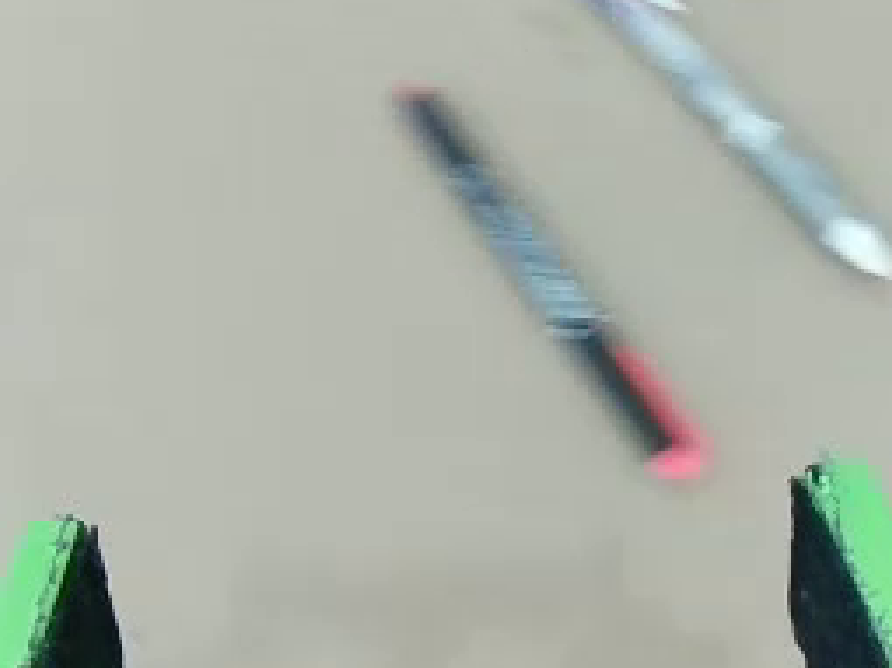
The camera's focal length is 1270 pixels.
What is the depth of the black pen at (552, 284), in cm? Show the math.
Actual size: about 13.4 cm
Endpoints: (410, 92), (693, 474)
Size in pixels = sqrt((693 - 410)^2 + (474 - 92)^2) = 475 px
Depth = focal length * actual size / size in pixels = 1270 * 13.4 / 475 = 35.8 cm
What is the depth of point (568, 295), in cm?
33.9
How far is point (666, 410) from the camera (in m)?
0.33
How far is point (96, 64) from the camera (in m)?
0.40
